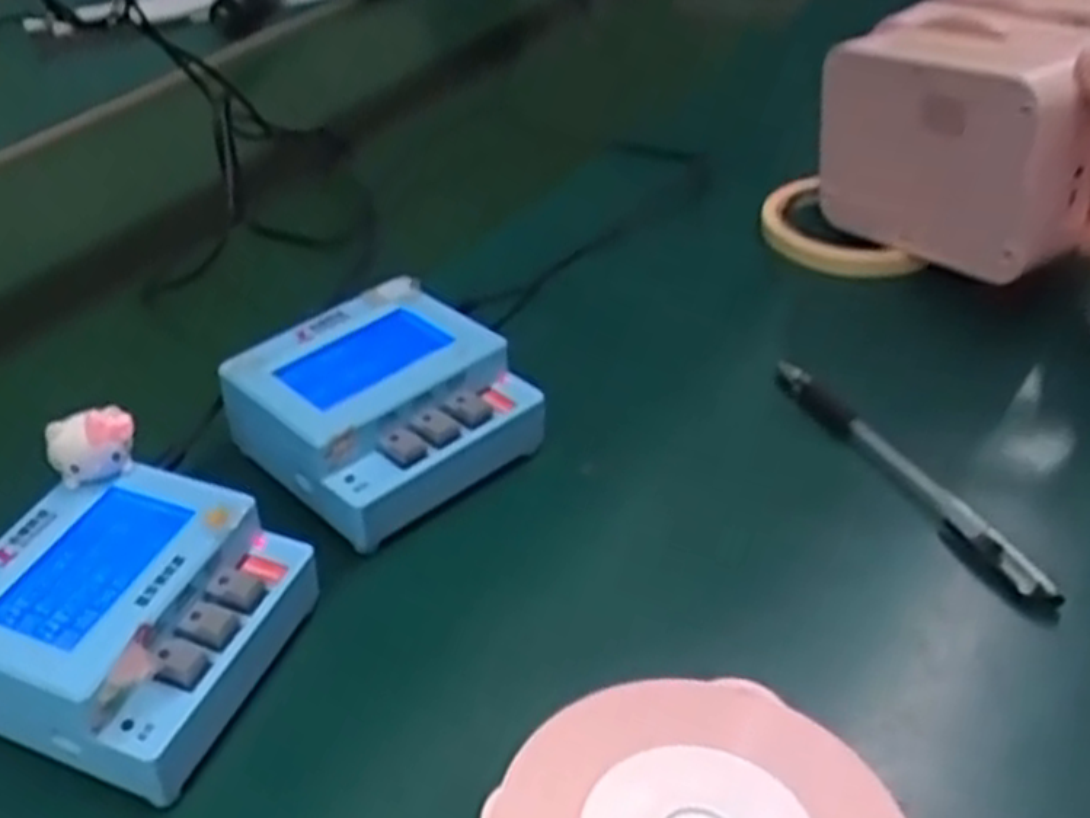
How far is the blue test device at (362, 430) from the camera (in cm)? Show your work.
Edge pixels: (269, 475), (499, 334)
Actual size: about 11.5 cm
Size in pixels = sqrt((499 - 269)^2 + (475 - 334)^2) = 270 px
Focal length: about 1120 px
Depth = focal length * actual size / size in pixels = 1120 * 11.5 / 270 = 47.7 cm
